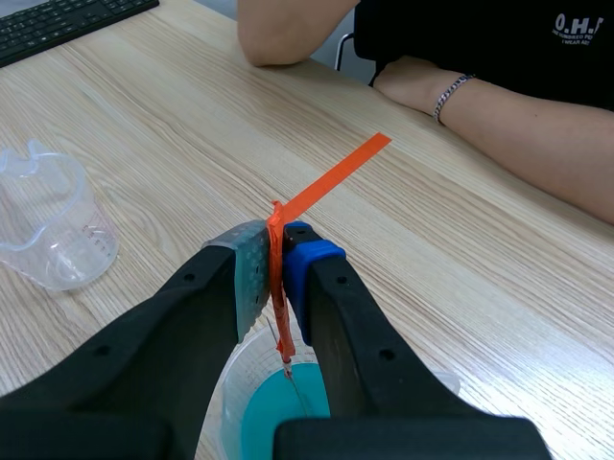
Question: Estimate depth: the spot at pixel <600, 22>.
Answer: It's about 0.34 meters away.

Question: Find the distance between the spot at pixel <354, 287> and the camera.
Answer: Approximately 0.09 meters.

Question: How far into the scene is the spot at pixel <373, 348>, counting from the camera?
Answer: It's roughly 0.07 meters from the lens.

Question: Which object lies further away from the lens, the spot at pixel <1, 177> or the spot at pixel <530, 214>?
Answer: The spot at pixel <530, 214>, I'd say.

